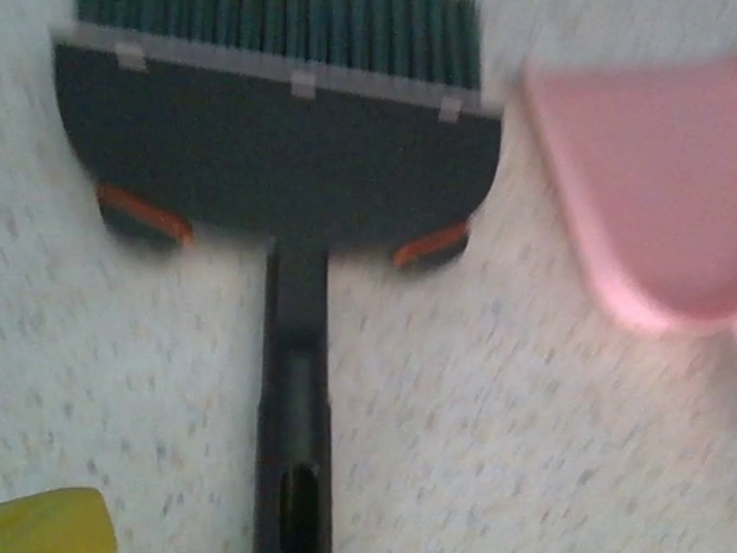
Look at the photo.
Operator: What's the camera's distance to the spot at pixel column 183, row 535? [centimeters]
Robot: 20.2 cm.
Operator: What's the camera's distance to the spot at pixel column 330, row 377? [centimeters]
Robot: 22.6 cm.
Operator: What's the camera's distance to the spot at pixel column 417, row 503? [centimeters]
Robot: 22.5 cm.
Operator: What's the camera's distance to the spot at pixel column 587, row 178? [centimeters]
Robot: 27.7 cm.
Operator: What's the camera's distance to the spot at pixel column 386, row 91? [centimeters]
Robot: 23.9 cm.
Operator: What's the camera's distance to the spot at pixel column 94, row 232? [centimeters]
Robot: 21.4 cm.
